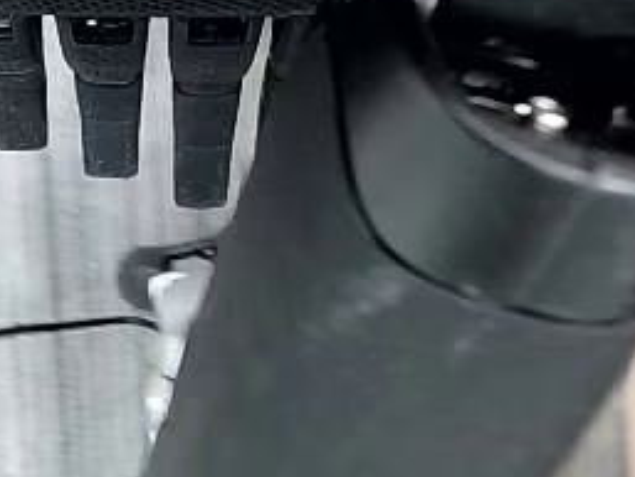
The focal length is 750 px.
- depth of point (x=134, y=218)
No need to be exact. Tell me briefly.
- In camera coordinates, point (x=134, y=218) has a depth of 634 mm.
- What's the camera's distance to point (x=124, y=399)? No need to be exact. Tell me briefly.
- The range from the camera to point (x=124, y=399) is 651 mm.
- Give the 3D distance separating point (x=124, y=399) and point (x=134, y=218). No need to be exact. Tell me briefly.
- The 3D distance between point (x=124, y=399) and point (x=134, y=218) comes to 157 mm.
